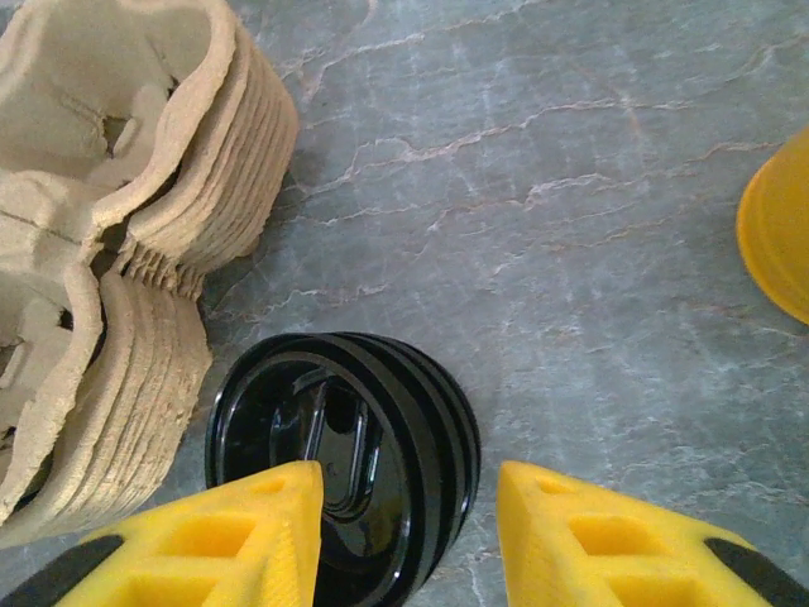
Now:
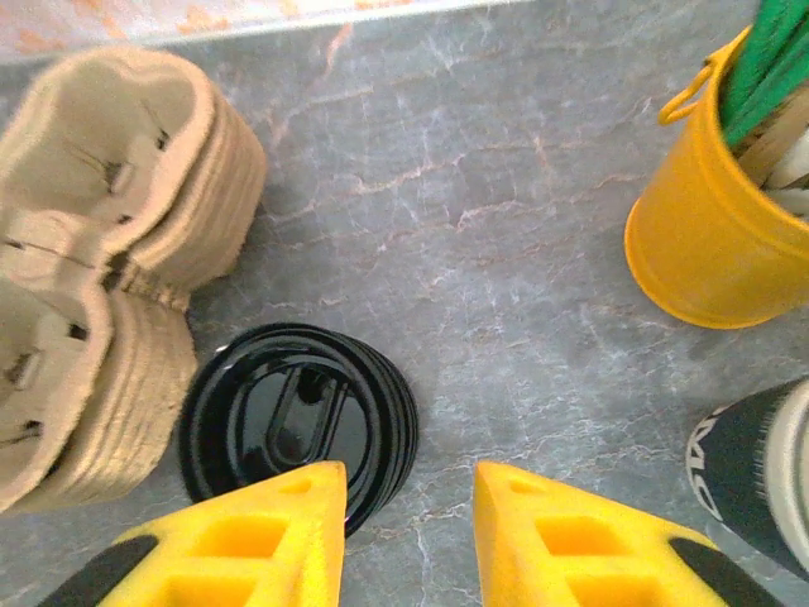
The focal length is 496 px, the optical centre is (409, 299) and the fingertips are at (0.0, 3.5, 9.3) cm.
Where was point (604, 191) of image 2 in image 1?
[712, 163]
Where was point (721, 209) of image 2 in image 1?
out of view
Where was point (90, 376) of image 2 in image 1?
[71, 384]
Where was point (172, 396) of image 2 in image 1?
[180, 403]
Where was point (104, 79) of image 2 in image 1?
[100, 7]
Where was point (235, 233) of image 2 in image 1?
[258, 204]
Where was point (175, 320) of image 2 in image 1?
[184, 310]
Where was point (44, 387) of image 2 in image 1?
[26, 388]
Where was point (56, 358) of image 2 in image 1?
[41, 353]
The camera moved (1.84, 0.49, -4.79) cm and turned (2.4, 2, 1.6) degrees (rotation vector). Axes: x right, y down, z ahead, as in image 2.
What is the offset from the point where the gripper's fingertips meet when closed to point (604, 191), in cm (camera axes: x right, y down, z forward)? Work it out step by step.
Same point in image 1: (712, 163)
Lens distortion: small
With the camera's turn undone = (712, 163) rotated by (-2.4, -2, -1.6) degrees = (682, 180)
Shift in x = 682 - 604 = 78 px
Pixels from centre = 682 - 409 = 273 px
Depth = (focal length · move right - pixels from centre · move ahead) / shift = (496 · 1.84 - 273 · (-4.79)) / 78 = (912.64 - (-1307.67)) / 78 = 2220.31 / 78 = 28.5 cm
Right of the camera = (x - centre x) · depth / focal length = (604 - 409) · 28.5 / 496 = 11.2 cm
Down from the camera = (y - centre y) · depth / focal length = (191 - 299) · 28.5 / 496 = -6.2 cm
From the fingertips = (right, down, depth) - fingertips = (11.2, -6.2, 28.5) - (0.0, 3.5, 9.3) = (11.2, -9.7, 19.2) cm
If I closed now, would that point be between the fingertips? no
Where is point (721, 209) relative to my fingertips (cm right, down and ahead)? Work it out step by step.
Same point in image 1: out of view, so can't triangulate
Estimated depth ≈ 17.4 cm
Right of the camera ≈ 11.1 cm
Down from the camera ≈ -3.2 cm
From the fingertips = (right, down, depth) - fingertips = (11.1, -3.2, 17.4) - (0.0, 3.5, 9.3) = (11.1, -6.7, 8.1) cm
If I closed now, would that point be between the fingertips? no
